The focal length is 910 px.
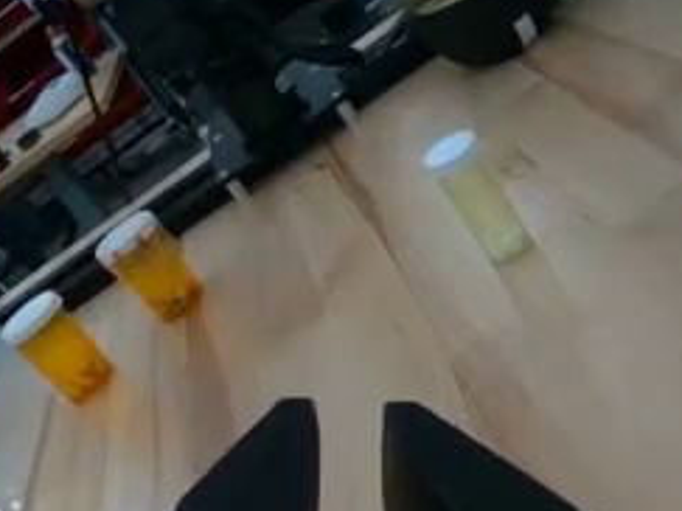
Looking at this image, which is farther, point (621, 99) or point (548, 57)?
point (548, 57)

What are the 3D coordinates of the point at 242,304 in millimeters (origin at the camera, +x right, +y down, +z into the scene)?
(-63, 32, 573)

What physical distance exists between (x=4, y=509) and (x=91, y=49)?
6.800 feet

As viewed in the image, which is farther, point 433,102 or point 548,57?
point 433,102

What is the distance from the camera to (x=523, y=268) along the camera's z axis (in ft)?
1.395

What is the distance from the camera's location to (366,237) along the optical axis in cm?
54.9

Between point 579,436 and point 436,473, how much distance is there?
25.0 cm

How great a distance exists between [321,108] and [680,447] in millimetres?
495

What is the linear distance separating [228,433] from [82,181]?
2316 mm

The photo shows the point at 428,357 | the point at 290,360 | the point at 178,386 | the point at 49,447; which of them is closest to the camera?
the point at 428,357

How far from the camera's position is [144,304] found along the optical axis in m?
0.679

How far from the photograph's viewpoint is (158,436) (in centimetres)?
49.6

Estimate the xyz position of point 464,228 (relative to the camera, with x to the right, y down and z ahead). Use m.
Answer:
(0.064, -0.013, 0.488)

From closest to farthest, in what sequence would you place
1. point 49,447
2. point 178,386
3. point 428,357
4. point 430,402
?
point 430,402
point 428,357
point 178,386
point 49,447

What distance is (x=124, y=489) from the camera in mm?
470

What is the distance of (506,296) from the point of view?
0.415 m

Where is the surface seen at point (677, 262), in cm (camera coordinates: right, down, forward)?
(13.2, 0.3, 36.6)

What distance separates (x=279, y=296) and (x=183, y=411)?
9.4 cm

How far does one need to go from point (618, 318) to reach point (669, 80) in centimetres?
18.5

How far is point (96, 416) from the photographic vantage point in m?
0.566

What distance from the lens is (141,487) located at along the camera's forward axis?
1.518 feet

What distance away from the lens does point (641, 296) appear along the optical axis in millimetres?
362

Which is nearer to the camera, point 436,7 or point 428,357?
point 428,357
